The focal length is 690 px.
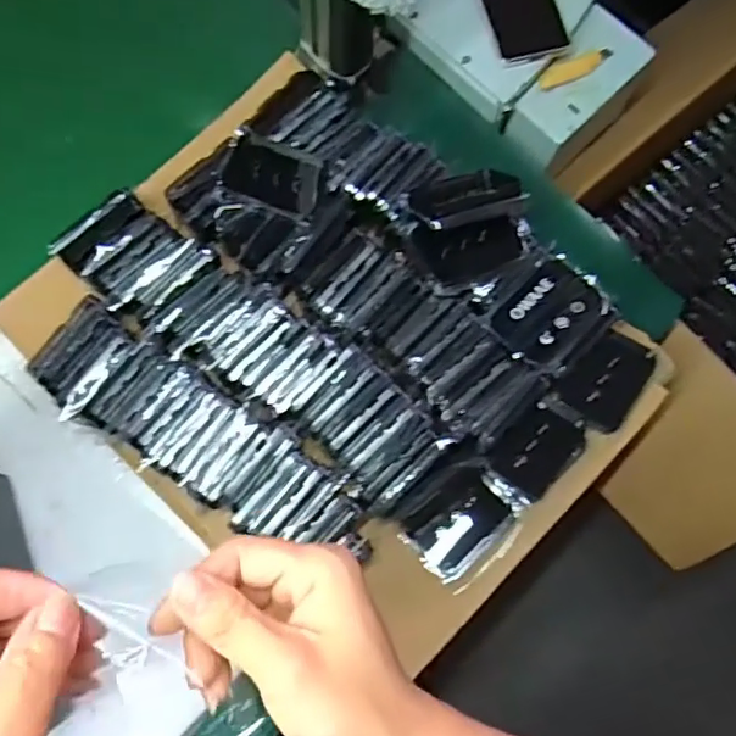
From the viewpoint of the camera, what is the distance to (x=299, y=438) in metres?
0.565

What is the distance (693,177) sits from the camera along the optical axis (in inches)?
39.77

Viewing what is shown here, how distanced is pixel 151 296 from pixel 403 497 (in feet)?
0.877

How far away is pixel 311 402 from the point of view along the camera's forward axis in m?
0.572

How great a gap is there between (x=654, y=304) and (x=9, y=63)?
2.155ft

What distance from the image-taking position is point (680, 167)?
1.020 metres

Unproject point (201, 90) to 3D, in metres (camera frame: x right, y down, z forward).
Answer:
(-0.179, -0.299, 0.747)

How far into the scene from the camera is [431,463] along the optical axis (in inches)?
21.76

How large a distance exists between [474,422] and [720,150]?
28.29 inches

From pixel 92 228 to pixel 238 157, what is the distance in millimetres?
137

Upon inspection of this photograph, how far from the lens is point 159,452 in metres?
0.549

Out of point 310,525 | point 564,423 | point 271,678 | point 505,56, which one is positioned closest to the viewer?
point 271,678

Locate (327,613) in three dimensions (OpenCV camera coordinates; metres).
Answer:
(-0.017, 0.104, 0.294)

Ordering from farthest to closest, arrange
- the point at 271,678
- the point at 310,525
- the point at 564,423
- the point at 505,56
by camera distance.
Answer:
the point at 505,56
the point at 564,423
the point at 310,525
the point at 271,678

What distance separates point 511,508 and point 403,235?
0.248 m

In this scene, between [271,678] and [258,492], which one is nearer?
[271,678]

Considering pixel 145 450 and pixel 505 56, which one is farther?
pixel 505 56

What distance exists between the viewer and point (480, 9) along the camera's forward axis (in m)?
0.675

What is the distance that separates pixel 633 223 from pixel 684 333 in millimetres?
338

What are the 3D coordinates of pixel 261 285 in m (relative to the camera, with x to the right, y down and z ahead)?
(-0.090, -0.070, 0.587)

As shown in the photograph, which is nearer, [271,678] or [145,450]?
[271,678]

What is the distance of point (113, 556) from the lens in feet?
2.038

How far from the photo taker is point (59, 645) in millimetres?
257
